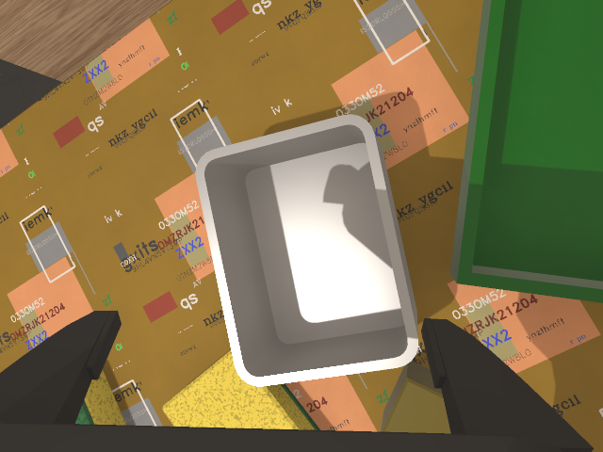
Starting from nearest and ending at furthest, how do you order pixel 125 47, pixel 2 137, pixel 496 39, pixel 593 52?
1. pixel 496 39
2. pixel 593 52
3. pixel 125 47
4. pixel 2 137

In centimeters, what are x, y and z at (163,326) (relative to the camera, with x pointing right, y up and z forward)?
(-10.3, -7.5, 35.9)

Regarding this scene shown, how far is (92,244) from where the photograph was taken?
371 millimetres

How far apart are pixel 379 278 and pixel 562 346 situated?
0.390ft

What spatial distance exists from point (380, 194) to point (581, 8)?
174 millimetres

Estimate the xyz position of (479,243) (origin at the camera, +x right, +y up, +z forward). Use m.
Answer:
(0.113, -0.011, 0.304)

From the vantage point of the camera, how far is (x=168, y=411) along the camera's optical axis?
1.076ft

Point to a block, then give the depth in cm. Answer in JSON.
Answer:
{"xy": [415, 404], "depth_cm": 28.0}

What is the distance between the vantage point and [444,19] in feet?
1.010

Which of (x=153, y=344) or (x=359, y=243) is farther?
(x=153, y=344)

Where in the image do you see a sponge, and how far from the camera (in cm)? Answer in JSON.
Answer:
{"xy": [236, 403], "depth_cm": 31.7}

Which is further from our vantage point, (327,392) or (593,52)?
(327,392)

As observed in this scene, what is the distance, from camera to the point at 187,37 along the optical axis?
0.348 metres

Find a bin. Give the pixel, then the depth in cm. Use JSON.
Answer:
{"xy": [308, 253], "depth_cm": 32.9}

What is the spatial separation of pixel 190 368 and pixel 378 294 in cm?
15.0

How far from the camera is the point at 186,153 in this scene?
1.151 feet

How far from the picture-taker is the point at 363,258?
1.053 feet

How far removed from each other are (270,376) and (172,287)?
12.5 cm

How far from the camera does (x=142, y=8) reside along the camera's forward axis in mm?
810

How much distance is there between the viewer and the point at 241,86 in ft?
1.115
